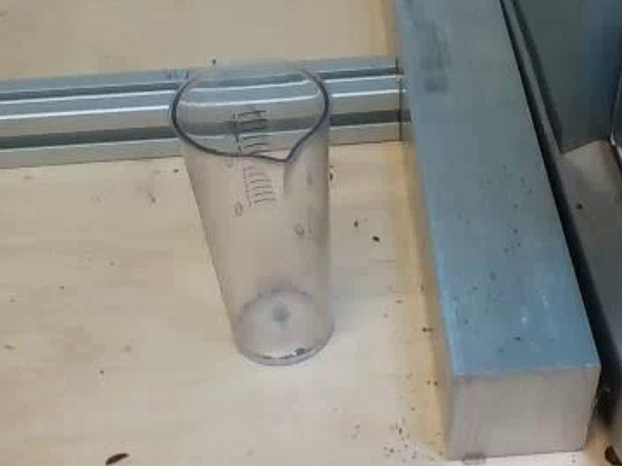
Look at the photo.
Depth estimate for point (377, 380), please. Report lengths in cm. 40
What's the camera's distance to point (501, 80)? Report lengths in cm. 45
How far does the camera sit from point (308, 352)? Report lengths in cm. 41
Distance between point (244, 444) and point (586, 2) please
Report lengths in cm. 20
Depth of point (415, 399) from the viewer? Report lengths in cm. 39
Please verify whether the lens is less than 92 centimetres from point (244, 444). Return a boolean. True
